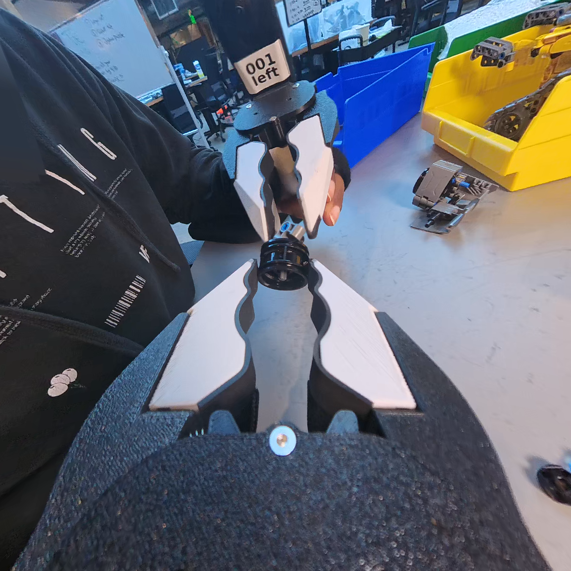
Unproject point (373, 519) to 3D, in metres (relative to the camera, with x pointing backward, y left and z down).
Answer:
(-0.041, -0.015, 0.040)

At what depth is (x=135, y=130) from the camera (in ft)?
0.975

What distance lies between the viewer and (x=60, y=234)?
17.4 centimetres

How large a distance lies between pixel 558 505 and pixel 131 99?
0.516 m

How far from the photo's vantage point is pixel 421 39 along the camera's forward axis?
548 mm

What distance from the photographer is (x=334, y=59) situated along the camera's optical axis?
88.04 inches

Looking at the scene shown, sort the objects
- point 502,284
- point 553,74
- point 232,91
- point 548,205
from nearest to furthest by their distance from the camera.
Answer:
point 502,284 < point 548,205 < point 553,74 < point 232,91

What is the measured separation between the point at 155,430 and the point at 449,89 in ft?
1.676

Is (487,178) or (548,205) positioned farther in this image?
(487,178)

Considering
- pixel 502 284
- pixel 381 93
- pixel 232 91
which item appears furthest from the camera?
pixel 232 91

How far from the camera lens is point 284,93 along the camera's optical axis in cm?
20.3

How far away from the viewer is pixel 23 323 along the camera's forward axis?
0.146m

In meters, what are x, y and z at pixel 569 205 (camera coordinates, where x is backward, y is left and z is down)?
(-0.230, -0.273, -0.077)

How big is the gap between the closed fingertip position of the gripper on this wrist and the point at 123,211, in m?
0.179

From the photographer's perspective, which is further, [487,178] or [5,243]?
[487,178]

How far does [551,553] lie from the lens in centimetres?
10.5

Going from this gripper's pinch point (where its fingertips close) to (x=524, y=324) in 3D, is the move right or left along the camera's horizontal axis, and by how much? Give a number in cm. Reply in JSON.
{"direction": "right", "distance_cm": 17.1}

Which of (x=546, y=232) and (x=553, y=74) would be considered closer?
(x=546, y=232)

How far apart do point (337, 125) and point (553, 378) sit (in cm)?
21.4

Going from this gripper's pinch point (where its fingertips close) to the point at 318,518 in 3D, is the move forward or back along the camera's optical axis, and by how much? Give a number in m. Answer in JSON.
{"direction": "back", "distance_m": 0.111}

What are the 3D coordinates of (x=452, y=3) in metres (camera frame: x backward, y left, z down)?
(-2.303, -1.606, -2.715)

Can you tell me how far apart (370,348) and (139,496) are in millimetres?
67

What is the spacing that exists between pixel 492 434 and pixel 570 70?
0.355 m

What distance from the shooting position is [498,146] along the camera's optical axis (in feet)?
0.794

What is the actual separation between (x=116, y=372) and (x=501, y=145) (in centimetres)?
41.1

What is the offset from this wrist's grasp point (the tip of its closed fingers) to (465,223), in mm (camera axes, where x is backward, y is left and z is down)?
(-101, -190, -51)

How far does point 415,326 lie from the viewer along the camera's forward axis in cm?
19.3
